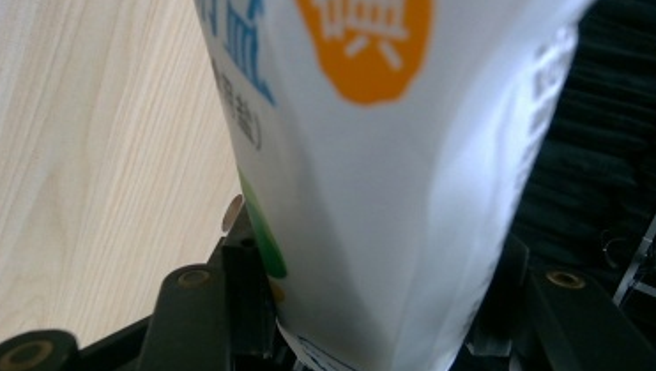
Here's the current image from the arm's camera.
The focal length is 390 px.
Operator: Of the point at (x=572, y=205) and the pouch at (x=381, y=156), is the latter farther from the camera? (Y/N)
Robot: N
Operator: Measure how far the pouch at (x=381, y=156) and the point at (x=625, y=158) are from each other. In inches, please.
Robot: 78.7 inches
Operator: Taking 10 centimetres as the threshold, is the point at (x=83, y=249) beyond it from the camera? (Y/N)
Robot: Y
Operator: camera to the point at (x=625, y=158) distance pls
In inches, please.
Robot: 63.8 inches
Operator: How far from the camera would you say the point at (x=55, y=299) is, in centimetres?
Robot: 22.3 centimetres
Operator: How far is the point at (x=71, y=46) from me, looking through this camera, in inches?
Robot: 6.7 inches
